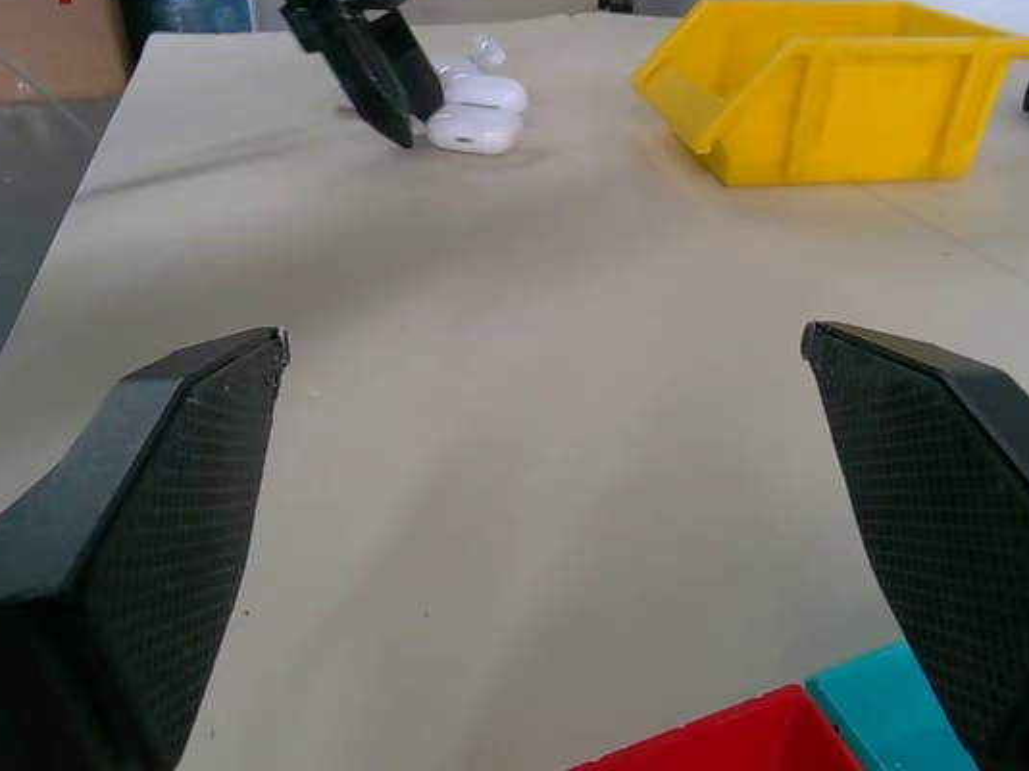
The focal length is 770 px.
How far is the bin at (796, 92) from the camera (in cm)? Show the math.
Real size ≈ 18.6 cm
Endpoints: (639, 92), (999, 92)
Size in pixels = 999 - 639 = 360 px
Distance = focal length · real size / size in pixels = 770 · 18.6 / 360 = 39.8 cm
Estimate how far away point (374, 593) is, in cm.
17.8
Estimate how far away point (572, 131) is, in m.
0.478
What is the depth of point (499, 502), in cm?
20.5
